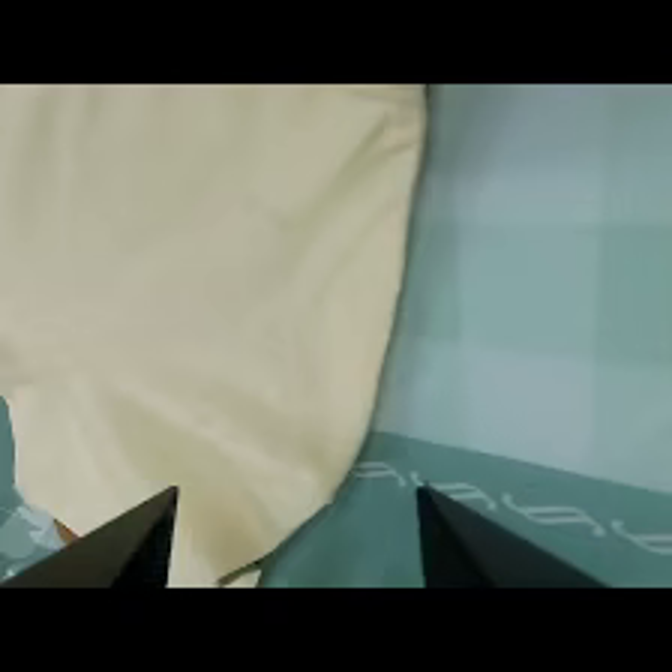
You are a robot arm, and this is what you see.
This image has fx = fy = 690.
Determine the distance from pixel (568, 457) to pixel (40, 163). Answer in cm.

23.8cm

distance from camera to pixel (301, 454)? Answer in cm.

29.1cm

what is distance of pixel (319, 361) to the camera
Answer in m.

0.262m

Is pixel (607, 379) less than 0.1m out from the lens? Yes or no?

No

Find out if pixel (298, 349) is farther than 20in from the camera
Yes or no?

No

